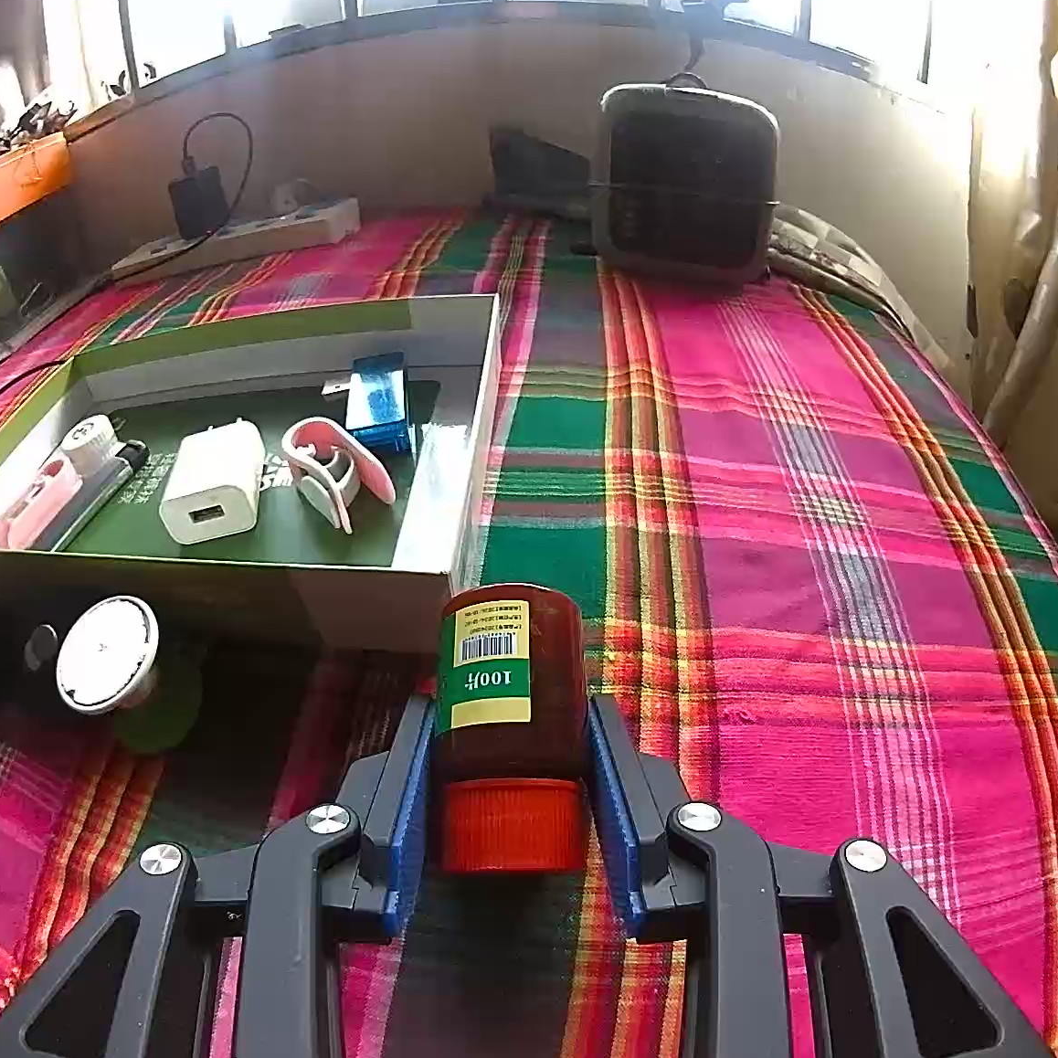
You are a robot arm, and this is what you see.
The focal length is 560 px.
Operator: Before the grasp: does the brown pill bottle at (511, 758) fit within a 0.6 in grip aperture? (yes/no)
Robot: no
